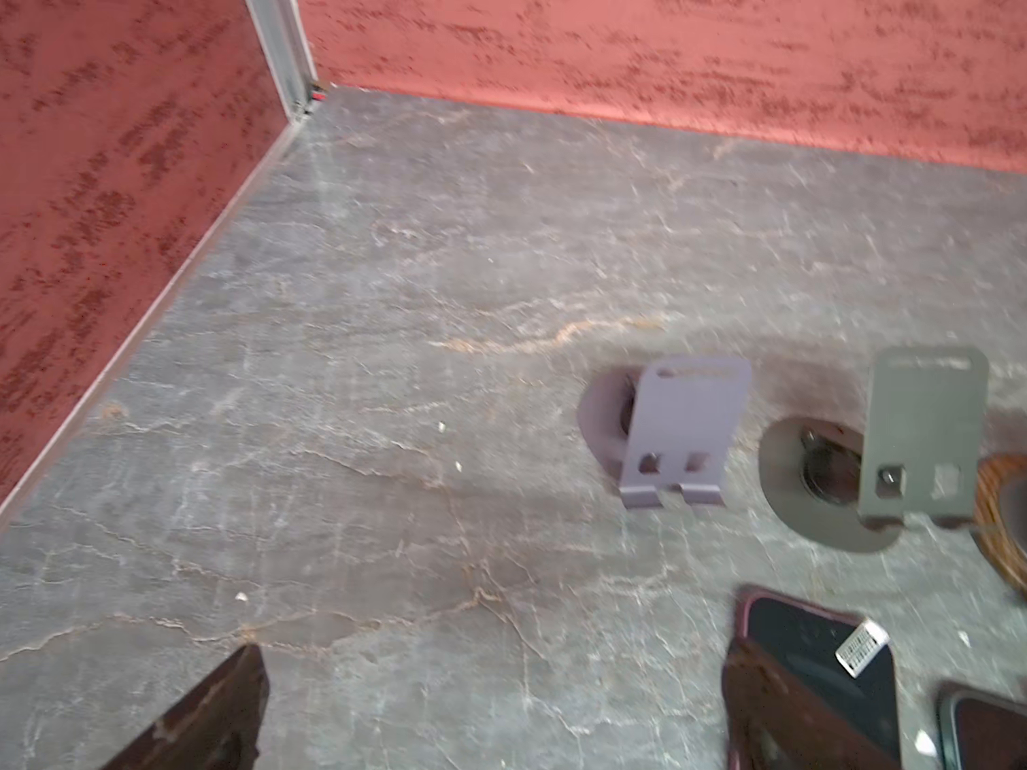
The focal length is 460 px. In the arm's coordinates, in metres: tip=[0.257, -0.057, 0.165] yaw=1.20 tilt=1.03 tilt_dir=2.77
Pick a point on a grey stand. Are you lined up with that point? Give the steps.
Grey stand: pixel (655, 417)
Spot straight below the gripper: (491, 697)
Error right in the picture ≈ 0.088 m
Error up in the picture ≈ 0.117 m
Picture right, in the arm's axes = (cos(yaw), sin(yaw)) = (cos(1.20), sin(1.20)) = (0.362, 0.932)
Picture up, in the arm's axes = (-sin(yaw), cos(yaw)) = (-0.932, 0.362)
Move = error right · picture right + error up · picture up = 0.088 · (0.362, 0.932) + 0.117 · (-0.932, 0.362) = (-0.077, 0.124) m
Goal = tip + move = (0.257, -0.057) + (-0.077, 0.124) = (0.180, 0.067) m
Length of the move = √((-0.077)² + 0.124²) = 0.146 m
Lined up (within 0.02 m)? 0.146 ≥ 0.02, so no
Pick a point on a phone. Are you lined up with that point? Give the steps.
Phone: pixel (800, 633)
Spot straight below the gripper: (491, 697)
Error right in the picture ≈ 0.159 m
Error up in the picture ≈ 0.025 m
Picture right, in the arm's axes = (cos(yaw), sin(yaw)) = (cos(1.20), sin(1.20)) = (0.362, 0.932)
Picture up, in the arm's axes = (-sin(yaw), cos(yaw)) = (-0.932, 0.362)
Move = error right · picture right + error up · picture up = 0.159 · (0.362, 0.932) + 0.025 · (-0.932, 0.362) = (0.034, 0.157) m
Goal = tip + move = (0.257, -0.057) + (0.034, 0.157) = (0.291, 0.100) m
Length of the move = √(0.034² + 0.157²) = 0.161 m
Lined up (within 0.02 m)? 0.161 ≥ 0.02, so no
